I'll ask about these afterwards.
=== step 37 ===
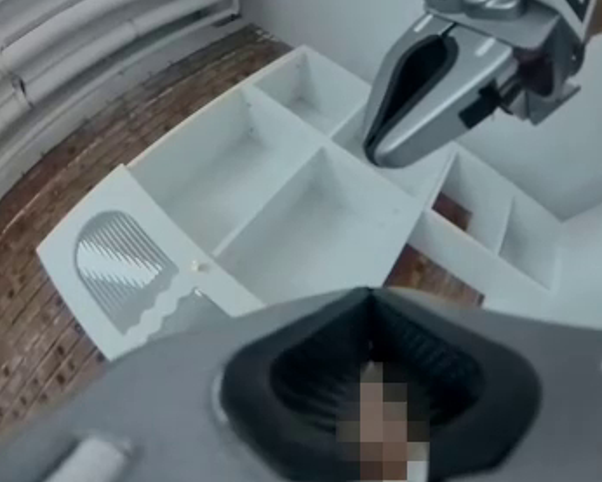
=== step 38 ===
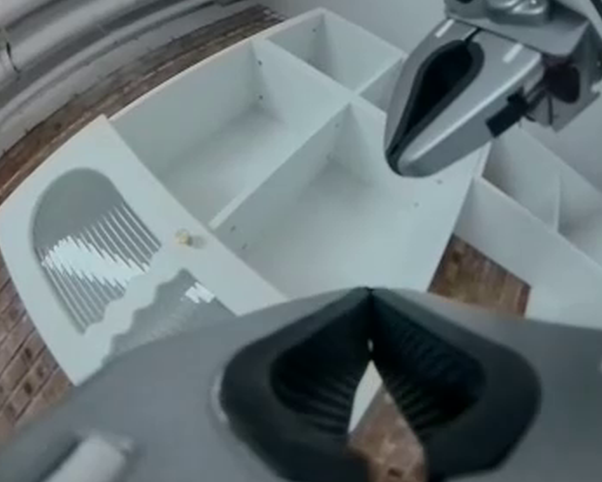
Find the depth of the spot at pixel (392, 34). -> From where the picture was taken, the spot at pixel (392, 34) is about 0.842 m away.
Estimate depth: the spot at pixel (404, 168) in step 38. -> Seen from the camera, the spot at pixel (404, 168) in step 38 lies at a depth of 0.136 m.
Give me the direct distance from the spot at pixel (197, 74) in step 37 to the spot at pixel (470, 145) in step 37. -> The spot at pixel (470, 145) in step 37 lies at a distance from the spot at pixel (197, 74) in step 37 of about 1.424 m.
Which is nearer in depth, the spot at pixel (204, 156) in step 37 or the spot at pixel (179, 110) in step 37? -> Between the spot at pixel (204, 156) in step 37 and the spot at pixel (179, 110) in step 37, the lens is nearest to the spot at pixel (204, 156) in step 37.
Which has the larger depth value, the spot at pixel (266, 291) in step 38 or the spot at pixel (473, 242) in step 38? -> In terms of distance to the camera, between the spot at pixel (266, 291) in step 38 and the spot at pixel (473, 242) in step 38 the larger belongs to the spot at pixel (473, 242) in step 38.
